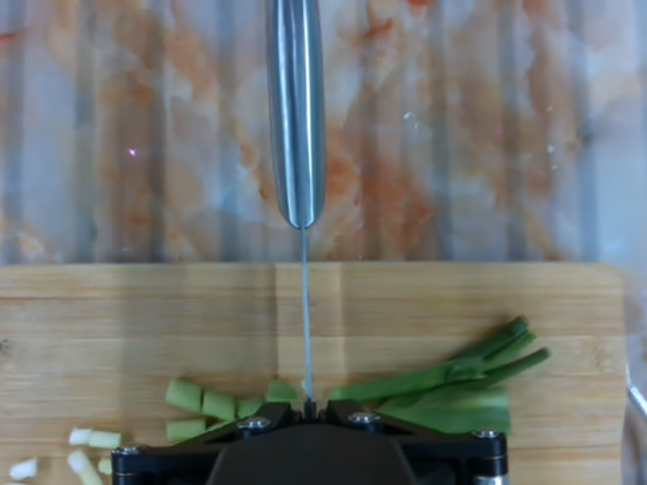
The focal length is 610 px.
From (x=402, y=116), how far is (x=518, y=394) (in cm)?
16.4

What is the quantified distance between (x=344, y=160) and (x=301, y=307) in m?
0.088

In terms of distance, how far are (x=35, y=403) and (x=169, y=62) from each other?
0.200 metres

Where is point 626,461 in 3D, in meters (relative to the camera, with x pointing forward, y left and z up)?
(0.327, -0.162, -0.117)

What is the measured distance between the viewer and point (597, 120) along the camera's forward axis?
0.352 m

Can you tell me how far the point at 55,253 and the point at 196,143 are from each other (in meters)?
0.100

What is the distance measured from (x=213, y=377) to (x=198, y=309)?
37mm

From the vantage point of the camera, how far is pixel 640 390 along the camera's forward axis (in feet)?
1.099

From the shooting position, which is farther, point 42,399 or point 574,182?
point 574,182

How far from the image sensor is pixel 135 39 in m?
0.353

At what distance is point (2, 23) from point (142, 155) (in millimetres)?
114

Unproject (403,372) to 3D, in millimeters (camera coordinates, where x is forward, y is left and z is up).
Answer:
(319, -42, -68)

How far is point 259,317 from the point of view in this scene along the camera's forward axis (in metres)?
0.322

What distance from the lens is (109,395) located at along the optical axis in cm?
31.5

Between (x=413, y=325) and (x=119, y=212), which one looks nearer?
(x=413, y=325)

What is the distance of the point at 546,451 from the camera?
315 mm

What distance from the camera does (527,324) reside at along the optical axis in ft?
1.047

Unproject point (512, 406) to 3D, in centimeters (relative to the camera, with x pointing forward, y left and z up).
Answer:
(31.8, -9.8, -8.5)

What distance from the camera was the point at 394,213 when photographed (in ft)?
1.129

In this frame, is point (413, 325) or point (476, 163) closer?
point (413, 325)

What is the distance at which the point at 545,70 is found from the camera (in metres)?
0.355
